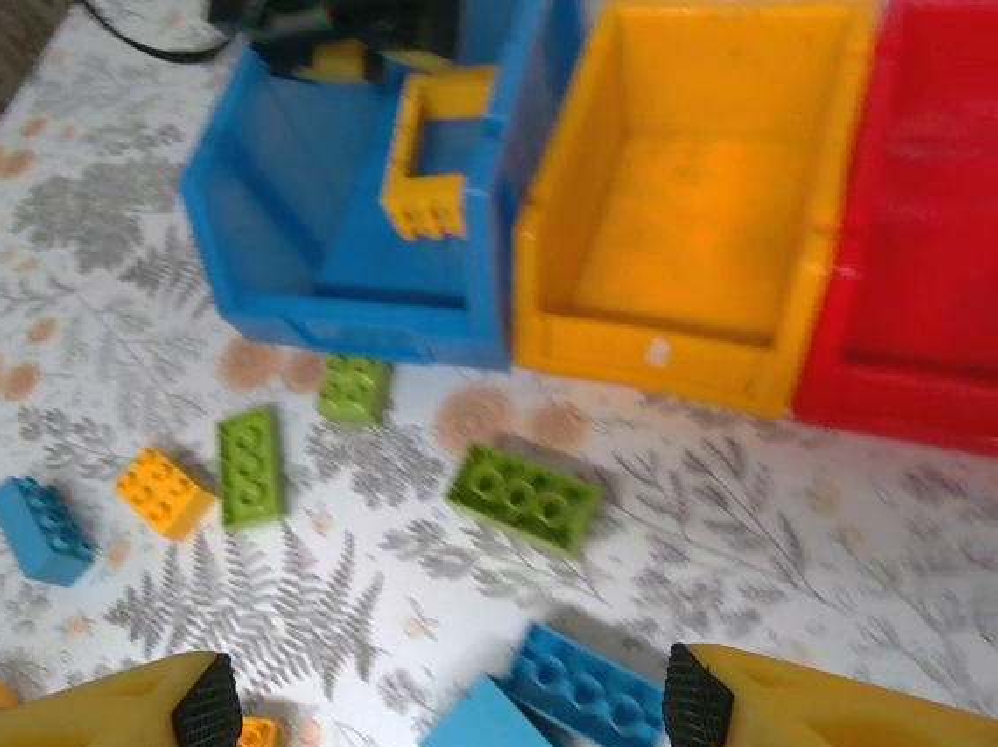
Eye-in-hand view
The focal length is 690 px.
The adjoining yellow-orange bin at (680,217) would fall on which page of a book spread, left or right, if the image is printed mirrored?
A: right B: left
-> B: left
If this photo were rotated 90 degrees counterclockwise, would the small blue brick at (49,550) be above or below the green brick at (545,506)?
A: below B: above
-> A: below
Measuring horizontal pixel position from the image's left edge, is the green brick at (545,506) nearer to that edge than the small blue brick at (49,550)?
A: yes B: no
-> B: no
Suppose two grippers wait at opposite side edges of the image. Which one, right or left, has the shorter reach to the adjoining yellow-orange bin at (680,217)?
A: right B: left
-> A: right
